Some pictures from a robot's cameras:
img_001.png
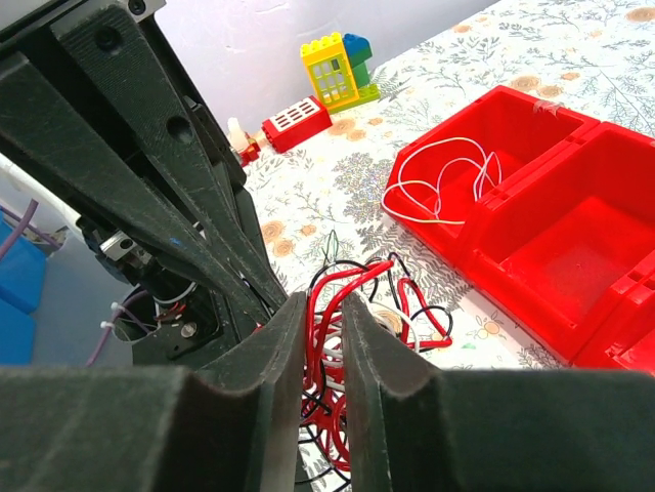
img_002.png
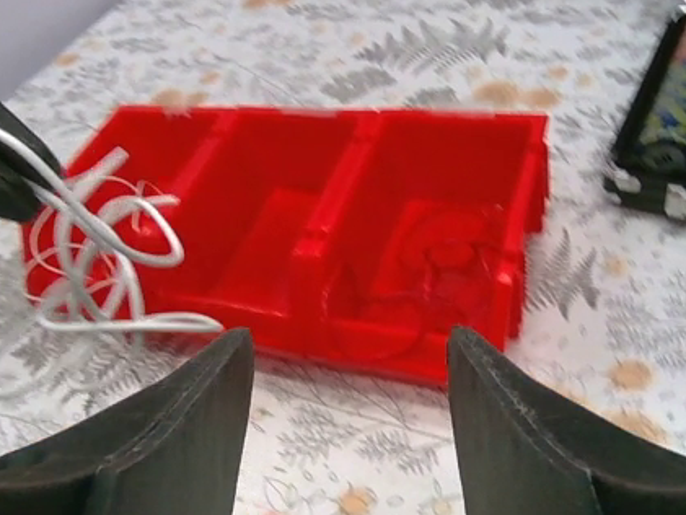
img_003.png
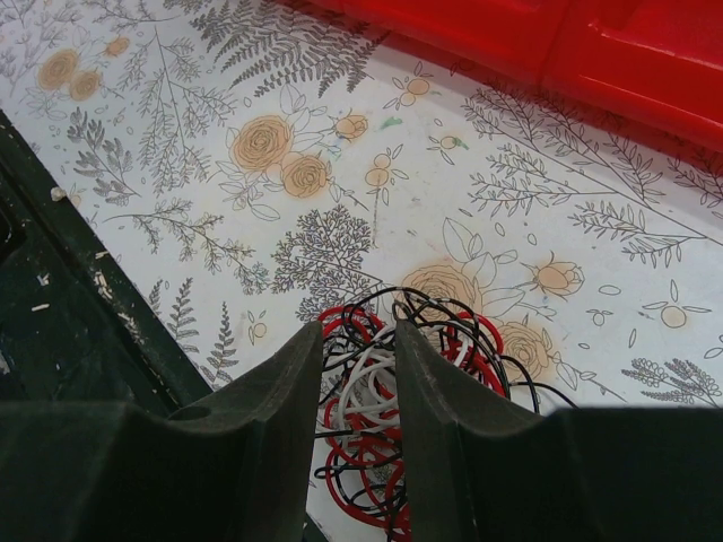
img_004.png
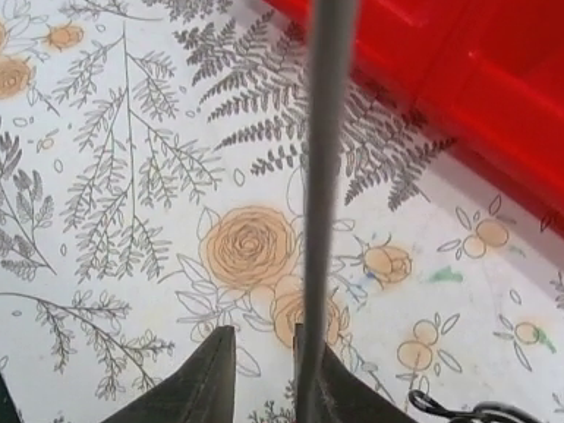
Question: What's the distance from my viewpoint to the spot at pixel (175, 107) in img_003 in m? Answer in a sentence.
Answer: That's 0.299 m.

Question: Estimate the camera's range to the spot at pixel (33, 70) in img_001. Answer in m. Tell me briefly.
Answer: Maybe 0.117 m.

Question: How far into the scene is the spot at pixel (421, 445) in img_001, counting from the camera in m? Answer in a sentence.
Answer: The camera is 0.052 m from the spot at pixel (421, 445) in img_001.

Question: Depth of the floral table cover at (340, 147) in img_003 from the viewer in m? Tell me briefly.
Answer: Maybe 0.253 m.

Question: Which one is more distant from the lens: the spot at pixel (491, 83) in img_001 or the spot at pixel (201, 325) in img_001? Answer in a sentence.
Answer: The spot at pixel (491, 83) in img_001 is the farther one.

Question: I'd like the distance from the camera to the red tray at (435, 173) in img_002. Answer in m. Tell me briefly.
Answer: 0.469 m or so.

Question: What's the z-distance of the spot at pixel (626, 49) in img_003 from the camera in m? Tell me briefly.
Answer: Around 0.178 m.

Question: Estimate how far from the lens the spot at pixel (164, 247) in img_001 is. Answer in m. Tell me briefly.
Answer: Estimated at 0.148 m.

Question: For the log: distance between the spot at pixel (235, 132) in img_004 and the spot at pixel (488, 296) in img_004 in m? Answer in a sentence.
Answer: I'd say 0.134 m.

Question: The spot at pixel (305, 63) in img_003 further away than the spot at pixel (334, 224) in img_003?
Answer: Yes.

